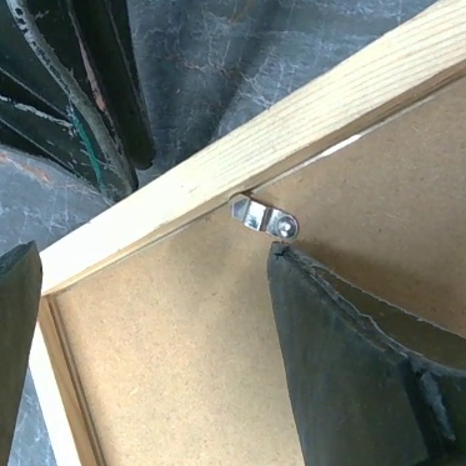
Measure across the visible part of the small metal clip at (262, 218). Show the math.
Physical span ≈ 2.2 cm
Edge pixels: (230, 204), (298, 233)
Apparent span = √((298 − 230)² + (233 − 204)²) = 74 px
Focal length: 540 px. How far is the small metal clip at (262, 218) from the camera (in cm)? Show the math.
Depth = focal length × physical span ÷ apparent span = 540 × 2.2 ÷ 74 = 16.1 cm
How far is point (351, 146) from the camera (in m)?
0.141
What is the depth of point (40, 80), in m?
0.151
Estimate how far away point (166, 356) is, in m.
0.184
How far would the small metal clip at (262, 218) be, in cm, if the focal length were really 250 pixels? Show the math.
Depth = focal length × physical span ÷ apparent span = 250 × 2.2 ÷ 74 = 7.4 cm
